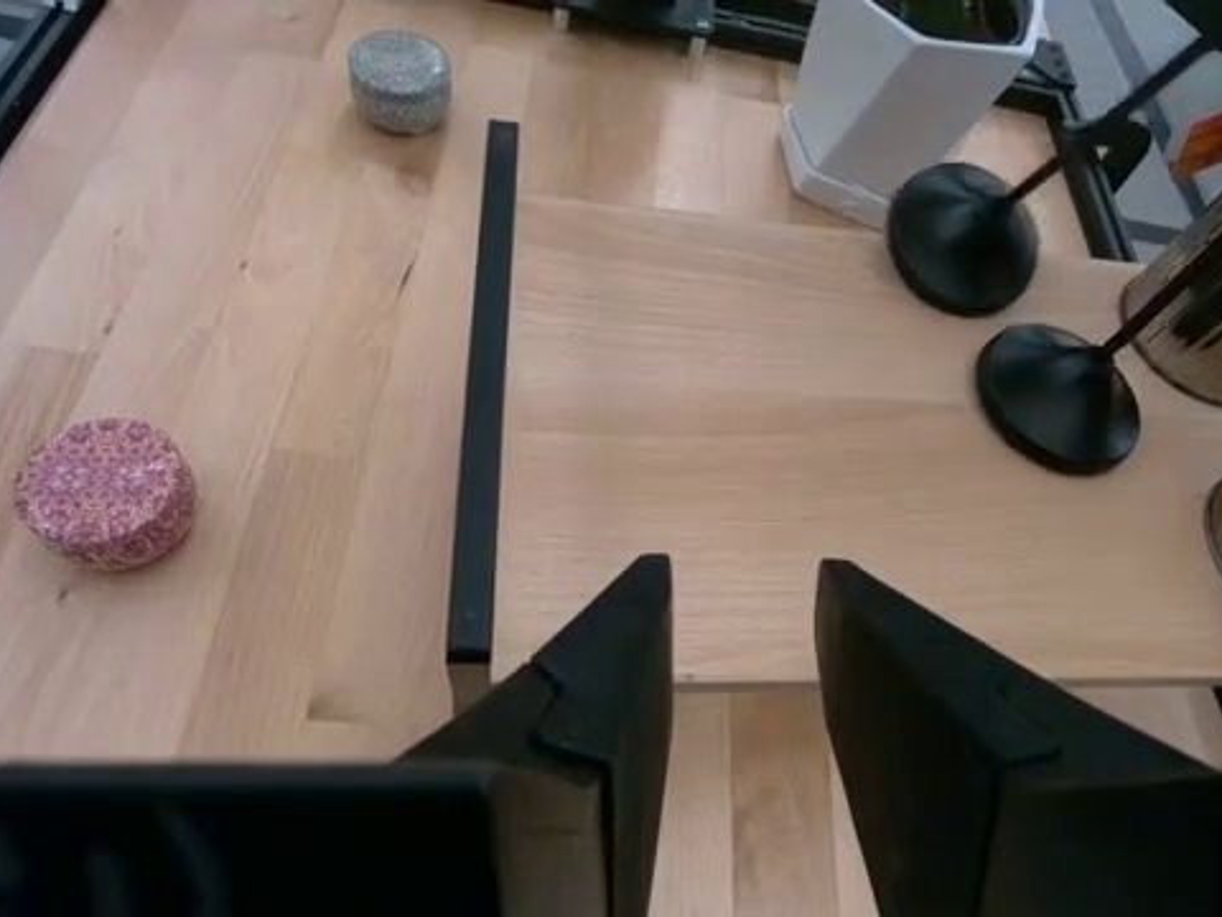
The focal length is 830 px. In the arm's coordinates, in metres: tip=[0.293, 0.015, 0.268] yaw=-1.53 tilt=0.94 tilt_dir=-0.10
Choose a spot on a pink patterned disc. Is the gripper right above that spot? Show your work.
Pink patterned disc: pixel (105, 492)
Going straight down, the gripper lands at: (578, 856)
Error right in the picture ≈ -0.208 m
Error up in the picture ≈ 0.127 m
Picture right, in the arm's axes = (cos(yaw), sin(yaw)) = (cos(-1.53), sin(-1.53)) = (0.041, -0.999)
Picture up, in the arm's axes = (-sin(yaw), cos(yaw)) = (0.999, 0.041)
Move = error right × picture right + error up × picture up = -0.208 × (0.041, -0.999) + 0.127 × (0.999, 0.041) = (0.118, 0.213) m
New position = tip + move = (0.293, 0.015) + (0.118, 0.213) = (0.411, 0.228) m
Distance to move = √(0.118² + 0.213²) = 0.244 m
Lined up (within 0.02 m)? 0.244 ≥ 0.02, so no
